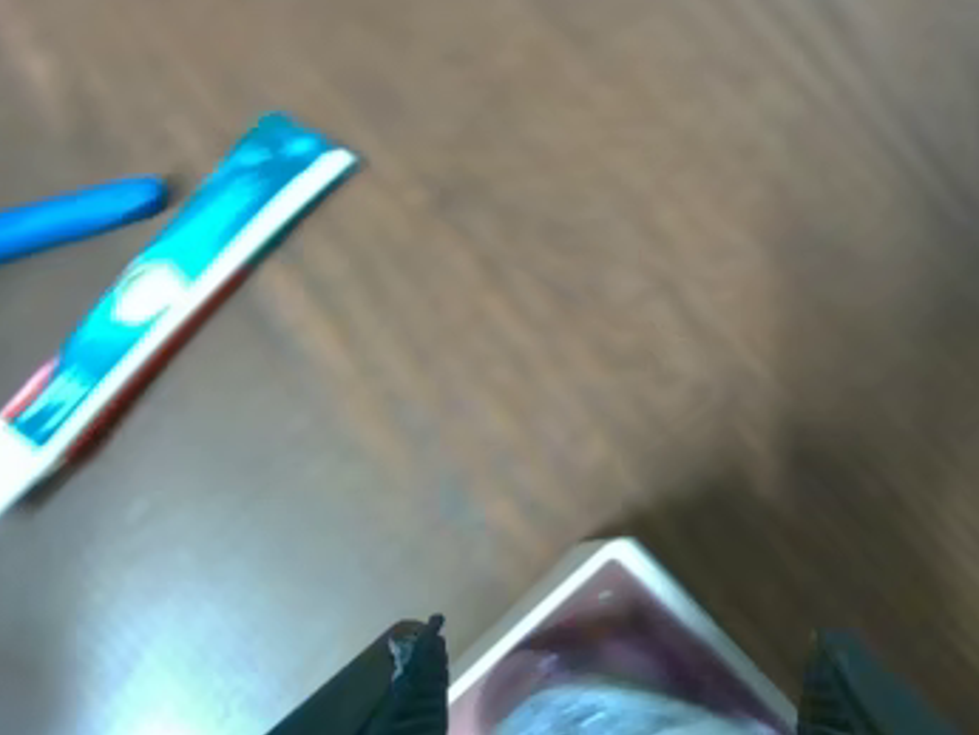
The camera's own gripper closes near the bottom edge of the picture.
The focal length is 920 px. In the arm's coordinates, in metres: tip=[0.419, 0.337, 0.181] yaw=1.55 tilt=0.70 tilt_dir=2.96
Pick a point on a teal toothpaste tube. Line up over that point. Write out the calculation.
Teal toothpaste tube: at (285, 166)
Going straight down, the gripper lands at: (551, 652)
Error right in the picture ≈ -0.081 m
Error up in the picture ≈ 0.140 m
Picture right, in the arm's axes = (cos(yaw), sin(yaw)) = (cos(1.55), sin(1.55)) = (0.021, 1.000)
Picture up, in the arm's axes = (-sin(yaw), cos(yaw)) = (-1.000, 0.021)
Move = error right × picture right + error up × picture up = -0.081 × (0.021, 1.000) + 0.140 × (-1.000, 0.021) = (-0.142, -0.078) m
New position = tip + move = (0.419, 0.337) + (-0.142, -0.078) = (0.277, 0.259) m
Distance to move = √((-0.142)² + (-0.078)²) = 0.162 m
Already lined up (within 0.02 m)? 0.162 ≥ 0.02, so no
